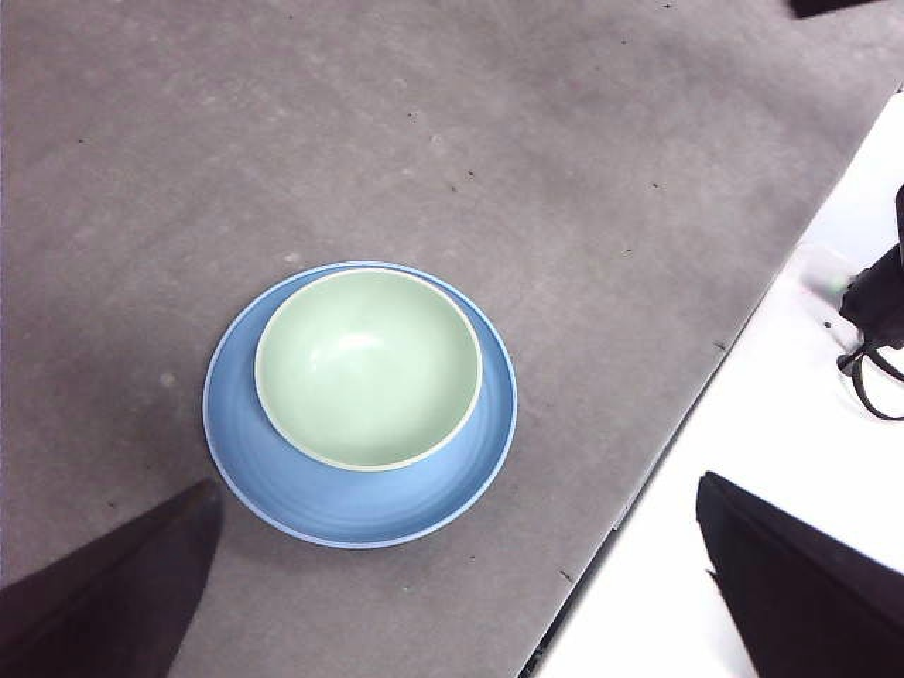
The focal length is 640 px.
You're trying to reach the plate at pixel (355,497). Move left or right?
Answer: left
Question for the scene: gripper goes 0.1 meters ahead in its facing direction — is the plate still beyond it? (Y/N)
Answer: Y
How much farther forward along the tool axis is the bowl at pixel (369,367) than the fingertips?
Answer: 0.305 meters
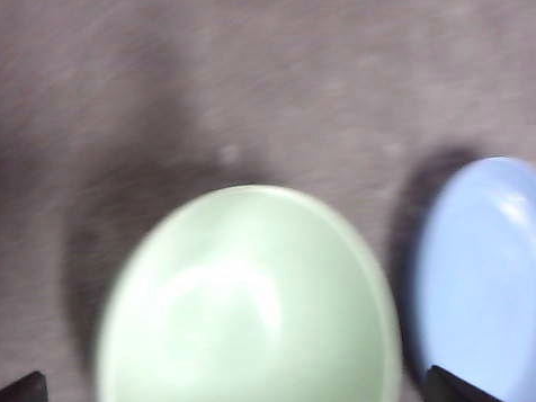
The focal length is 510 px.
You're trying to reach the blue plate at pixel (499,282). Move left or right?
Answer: right
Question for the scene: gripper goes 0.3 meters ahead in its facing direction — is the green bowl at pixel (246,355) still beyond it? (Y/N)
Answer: N
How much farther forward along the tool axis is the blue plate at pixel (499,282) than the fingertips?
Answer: 0.238 meters
